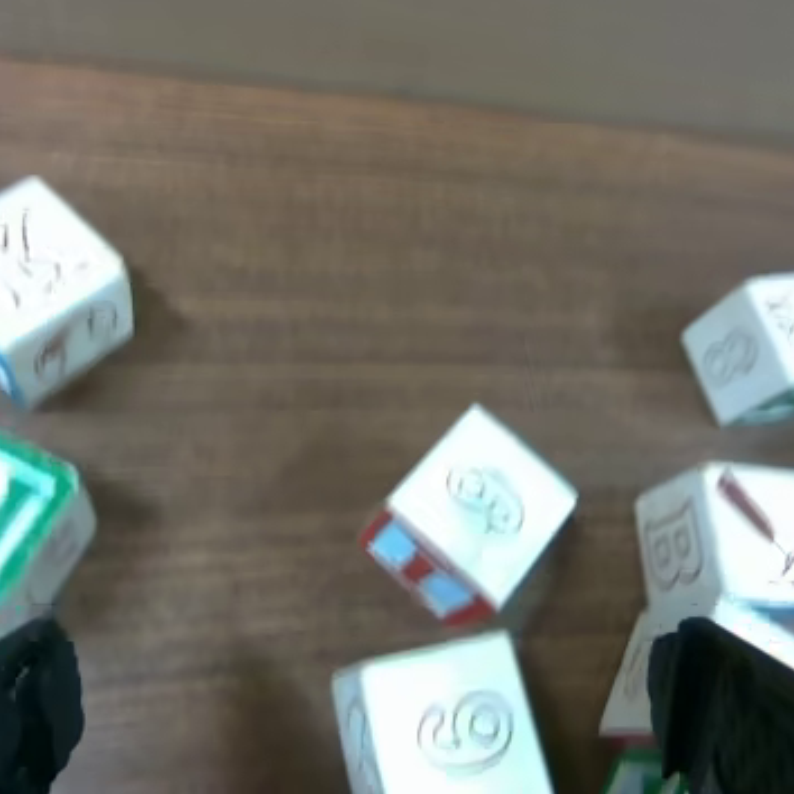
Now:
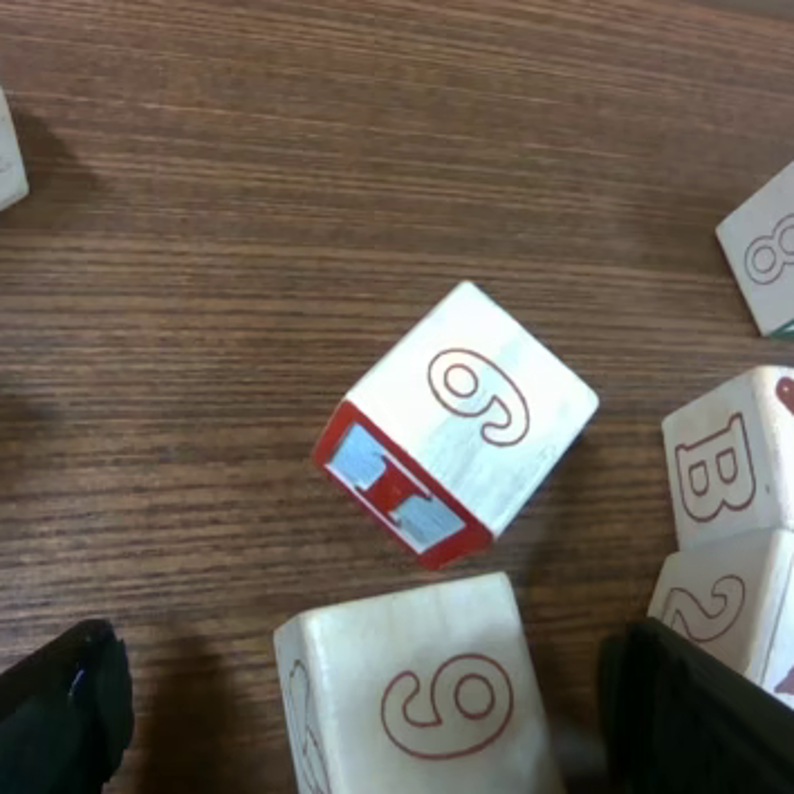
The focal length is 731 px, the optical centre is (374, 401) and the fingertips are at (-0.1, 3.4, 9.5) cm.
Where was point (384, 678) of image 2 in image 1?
[419, 712]
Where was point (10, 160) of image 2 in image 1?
[125, 317]
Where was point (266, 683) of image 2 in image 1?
[325, 714]
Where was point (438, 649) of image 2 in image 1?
[457, 690]
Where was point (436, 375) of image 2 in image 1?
[452, 485]
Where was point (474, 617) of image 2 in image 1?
[484, 666]
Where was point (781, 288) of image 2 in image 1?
[732, 388]
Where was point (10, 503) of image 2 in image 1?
[130, 582]
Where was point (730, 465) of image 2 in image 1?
[684, 543]
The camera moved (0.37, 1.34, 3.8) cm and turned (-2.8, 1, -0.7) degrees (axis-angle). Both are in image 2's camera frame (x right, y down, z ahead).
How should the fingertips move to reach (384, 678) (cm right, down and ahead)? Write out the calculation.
Same point in image 1: (419, 712)
Lens distortion: small
Corrected for the turn = (419, 712) rotated by (2.8, -1, 0.7) degrees = (402, 671)
Disparity in x = 402 − 384 = 18 px
Pixels from centre = 402 − 374 = 28 px
Depth = (focal length × move right − pixels from centre × move ahead) / disparity = (731 × 0.37 − 28 × 3.8) / 18 = (270.47 − 106.4) / 18 = 164.07 / 18 = 9.1 cm
Right of the camera = (x − centre x) × depth / focal length = (384 − 374) × 9.1 / 731 = 0.1 cm
Down from the camera = (y − centre y) × depth / focal length = (678 − 401) × 9.1 / 731 = 3.4 cm
From the fingertips = (right, down, depth) − fingertips = (0.1, 3.4, 9.1) − (-0.1, 3.4, 9.5) = (0.2, 0.0, -0.4) cm
If I closed now, would that point be between the fingertips? yes
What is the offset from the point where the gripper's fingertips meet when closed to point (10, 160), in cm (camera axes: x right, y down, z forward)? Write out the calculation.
Same point in image 1: (125, 317)
Lens distortion: small
Corrected for the turn = (125, 317) rotated by (2.8, -1, 0.7) degrees = (110, 277)
Disparity in y = 277 − 160 = 117 px
Pixels from centre = 277 − 401 = -124 px
Depth = (focal length × move down − pixels from centre × move ahead) / disparity = (731 × 1.34 − (-124) × 3.8) / 117 = (979.54 − (-471.2)) / 117 = 1450.74 / 117 = 12.4 cm
Right of the camera = (x − centre x) × depth / focal length = (10 − 374) × 12.4 / 731 = -6.2 cm
Down from the camera = (y − centre y) × depth / focal length = (160 − 401) × 12.4 / 731 = -4.1 cm
From the fingertips = (right, down, depth) − fingertips = (-6.2, -4.1, 12.4) − (-0.1, 3.4, 9.5) = (-6.1, -7.5, 2.9) cm
If I closed now, would that point be between the fingertips? no
